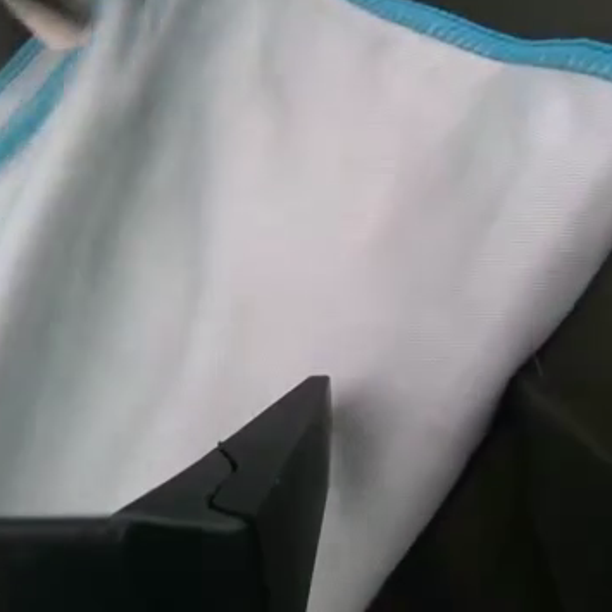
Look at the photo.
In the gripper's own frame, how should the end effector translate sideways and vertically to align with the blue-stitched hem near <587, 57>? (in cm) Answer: 3.0 right; 6.4 up
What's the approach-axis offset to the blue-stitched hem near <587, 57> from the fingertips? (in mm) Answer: 17
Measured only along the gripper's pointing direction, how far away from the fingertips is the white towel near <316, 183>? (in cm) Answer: 2.7
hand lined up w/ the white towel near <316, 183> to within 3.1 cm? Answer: Nope
